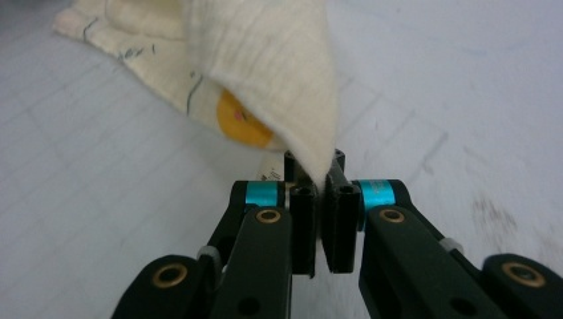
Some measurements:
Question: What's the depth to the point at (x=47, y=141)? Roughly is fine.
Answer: roughly 162 millimetres

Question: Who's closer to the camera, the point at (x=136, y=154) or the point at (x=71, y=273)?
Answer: the point at (x=71, y=273)

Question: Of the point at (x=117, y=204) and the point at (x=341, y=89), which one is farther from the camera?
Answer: the point at (x=341, y=89)

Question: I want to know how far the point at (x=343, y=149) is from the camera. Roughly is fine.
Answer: roughly 144 millimetres

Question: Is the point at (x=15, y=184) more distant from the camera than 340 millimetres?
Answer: no

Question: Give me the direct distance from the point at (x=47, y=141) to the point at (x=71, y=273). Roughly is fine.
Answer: roughly 82 millimetres

